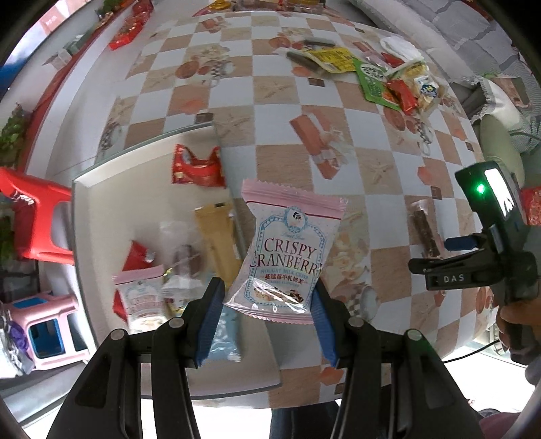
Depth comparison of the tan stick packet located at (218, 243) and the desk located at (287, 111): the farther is the desk.
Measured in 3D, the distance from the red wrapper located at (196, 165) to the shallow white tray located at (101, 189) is 16 centimeters.
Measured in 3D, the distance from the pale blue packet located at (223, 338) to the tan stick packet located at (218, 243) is 10 centimeters.
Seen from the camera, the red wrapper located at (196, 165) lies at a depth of 19 centimeters.
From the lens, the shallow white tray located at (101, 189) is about 22 centimeters away.
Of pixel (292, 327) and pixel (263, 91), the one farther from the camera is pixel (263, 91).
